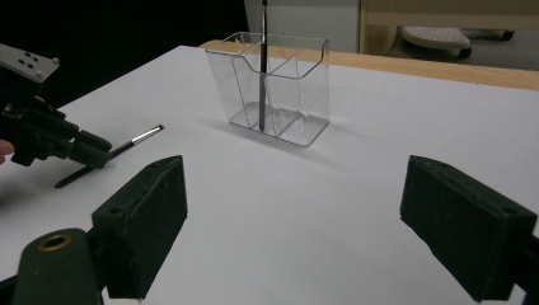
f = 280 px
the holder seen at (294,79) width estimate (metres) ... 0.133
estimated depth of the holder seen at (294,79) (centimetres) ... 25.7
